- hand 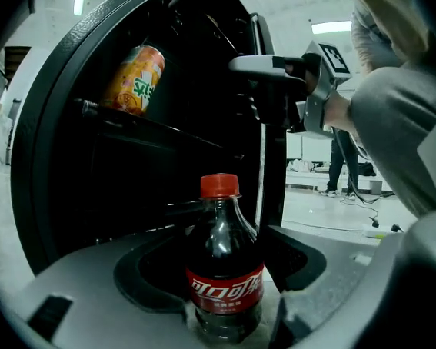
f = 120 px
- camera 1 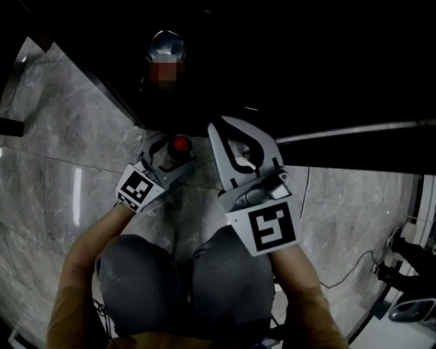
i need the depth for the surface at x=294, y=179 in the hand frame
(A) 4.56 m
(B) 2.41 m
(B) 2.41 m
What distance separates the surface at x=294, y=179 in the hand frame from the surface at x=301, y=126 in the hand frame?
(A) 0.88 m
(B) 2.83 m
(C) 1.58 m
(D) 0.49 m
(B) 2.83 m
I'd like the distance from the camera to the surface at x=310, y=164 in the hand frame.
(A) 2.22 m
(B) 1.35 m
(A) 2.22 m
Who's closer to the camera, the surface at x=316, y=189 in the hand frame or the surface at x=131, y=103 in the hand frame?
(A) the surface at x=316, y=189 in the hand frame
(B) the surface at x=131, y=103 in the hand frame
(B) the surface at x=131, y=103 in the hand frame
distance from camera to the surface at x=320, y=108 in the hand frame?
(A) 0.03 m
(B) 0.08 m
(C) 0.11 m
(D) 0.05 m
(C) 0.11 m
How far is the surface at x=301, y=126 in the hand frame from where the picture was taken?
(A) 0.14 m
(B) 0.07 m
(A) 0.14 m
